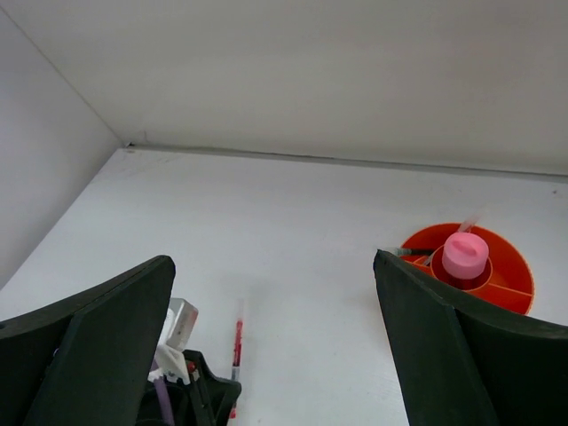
If I push the tub at (x=509, y=265) from its left side, will it move toward the centre or away from the centre of the photo?
away from the centre
Tapping the pink-capped tube on its right edge sends it which way, toward the centre or away from the centre of the image?
toward the centre
Which vertical line of a 3x3 composition grid lies closer to the pink-capped tube: left or right?
right
